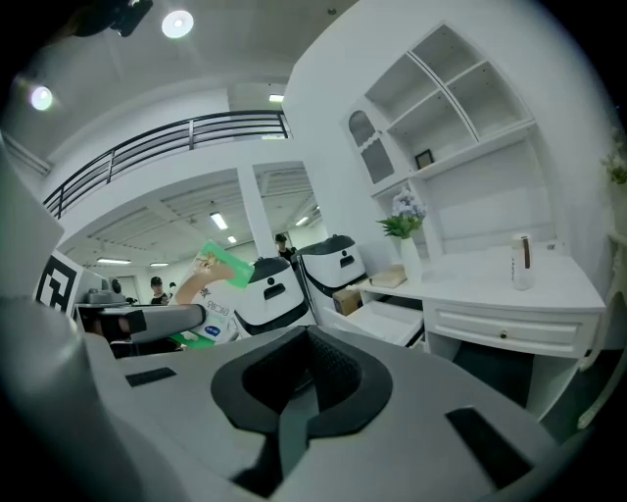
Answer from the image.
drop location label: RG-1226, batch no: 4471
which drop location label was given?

The drop location label is RG-1226.

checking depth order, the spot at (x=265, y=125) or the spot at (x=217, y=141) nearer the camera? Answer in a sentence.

I'd say the spot at (x=217, y=141).

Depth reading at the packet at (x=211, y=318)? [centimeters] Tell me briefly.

Looks like 14 cm.

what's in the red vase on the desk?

The vase is white, not red, and it holds pale bluish flowers with green leaves.

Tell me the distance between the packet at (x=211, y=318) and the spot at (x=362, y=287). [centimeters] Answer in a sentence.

I'd say 77 cm.

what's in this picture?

A fisheye view from a gripper or wrist camera of a bright white room with a white desk and shelves, a green and beige packet, and a balcony railing above.

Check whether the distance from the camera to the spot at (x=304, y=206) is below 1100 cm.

Yes

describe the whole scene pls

The fisheye shot looks out over grey and black gripper hardware into a white indoor space. On the right there's a white desk with a hutch and an open drawer, while black and white machines and a green and beige packet sit near the middle. People are visible in the background under a balcony with a dark railing.

